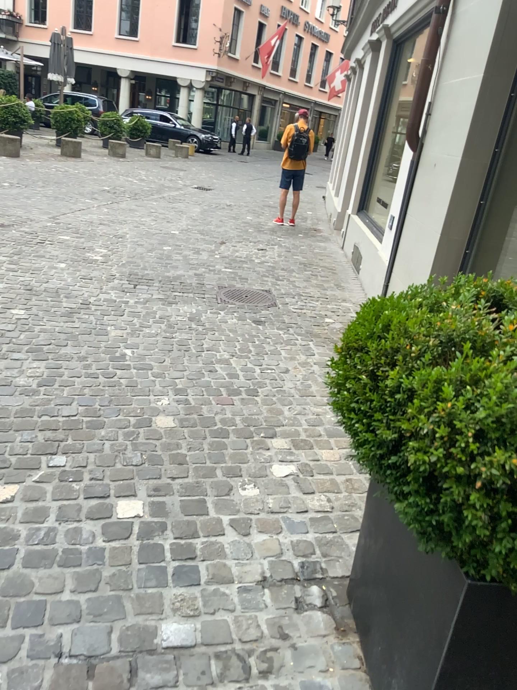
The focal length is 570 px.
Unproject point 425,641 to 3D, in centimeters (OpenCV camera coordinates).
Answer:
(35, 64, 120)

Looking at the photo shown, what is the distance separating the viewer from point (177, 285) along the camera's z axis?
493 centimetres

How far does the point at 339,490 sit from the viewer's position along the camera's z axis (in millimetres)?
2307

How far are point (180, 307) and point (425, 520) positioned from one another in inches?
138

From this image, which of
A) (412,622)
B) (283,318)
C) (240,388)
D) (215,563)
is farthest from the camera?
(283,318)

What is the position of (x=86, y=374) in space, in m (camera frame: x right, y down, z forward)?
(-0.93, 0.20, 3.09)

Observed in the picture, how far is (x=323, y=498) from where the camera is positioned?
2.26 m

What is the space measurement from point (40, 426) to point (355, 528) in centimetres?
143

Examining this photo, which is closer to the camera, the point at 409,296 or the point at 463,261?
the point at 409,296

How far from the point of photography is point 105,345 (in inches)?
139

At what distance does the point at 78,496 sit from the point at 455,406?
159 centimetres

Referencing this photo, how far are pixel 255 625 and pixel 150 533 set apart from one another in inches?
20.0

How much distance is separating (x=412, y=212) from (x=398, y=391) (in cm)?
329

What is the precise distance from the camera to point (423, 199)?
4.01 metres

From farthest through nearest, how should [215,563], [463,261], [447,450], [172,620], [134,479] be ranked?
[463,261]
[134,479]
[215,563]
[172,620]
[447,450]

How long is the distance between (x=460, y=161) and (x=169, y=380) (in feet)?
7.28

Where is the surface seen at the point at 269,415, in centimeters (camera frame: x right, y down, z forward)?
(6, 39, 291)

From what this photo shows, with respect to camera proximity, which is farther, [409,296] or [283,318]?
[283,318]

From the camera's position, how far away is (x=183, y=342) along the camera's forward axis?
3.74 metres

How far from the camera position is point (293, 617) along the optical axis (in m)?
1.69

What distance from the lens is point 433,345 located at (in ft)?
3.56

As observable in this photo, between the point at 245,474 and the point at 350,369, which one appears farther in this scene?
the point at 245,474

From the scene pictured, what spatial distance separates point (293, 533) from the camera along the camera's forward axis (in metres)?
2.04
